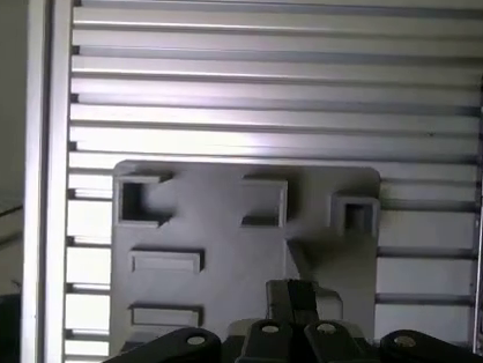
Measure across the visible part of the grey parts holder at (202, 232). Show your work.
True size ≈ 21.4 cm
Edge pixels: (113, 256), (375, 262)
Size in pixels = √((375 − 113)² + (262 − 256)²) = 262 px
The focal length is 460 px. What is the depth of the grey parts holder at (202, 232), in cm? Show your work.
Depth = focal length × true size ÷ size in pixels = 460 × 21.4 ÷ 262 = 37.6 cm
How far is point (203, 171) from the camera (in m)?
0.37
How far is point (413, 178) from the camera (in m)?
0.38
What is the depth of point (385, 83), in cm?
37.3
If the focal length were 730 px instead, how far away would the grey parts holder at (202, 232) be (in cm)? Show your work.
Depth = focal length × true size ÷ size in pixels = 730 × 21.4 ÷ 262 = 59.6 cm
